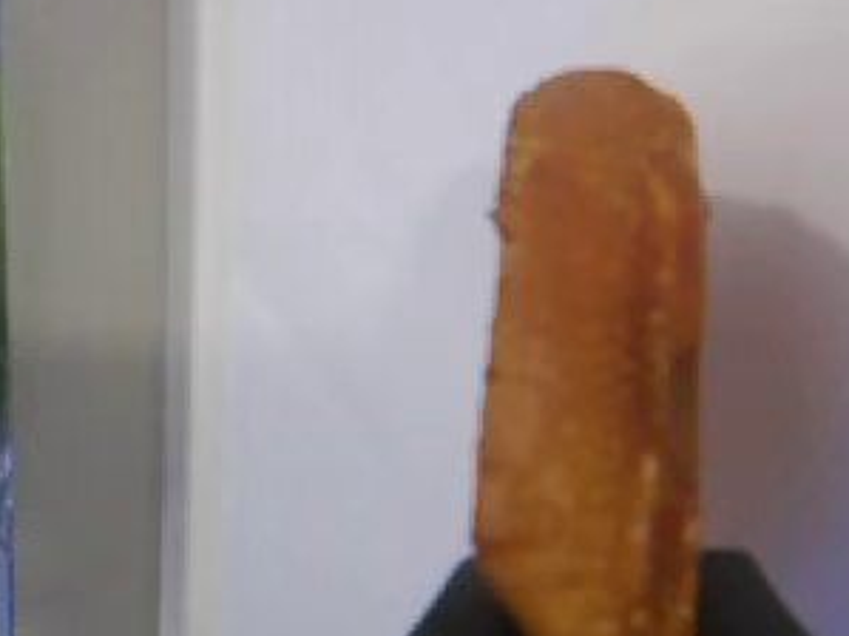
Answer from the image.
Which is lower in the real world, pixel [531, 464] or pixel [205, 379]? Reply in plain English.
Pixel [205, 379] is lower.
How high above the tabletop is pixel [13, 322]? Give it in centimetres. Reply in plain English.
It's 1.7 cm up.
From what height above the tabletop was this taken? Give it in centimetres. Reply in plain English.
The camera is at 17.1 cm.
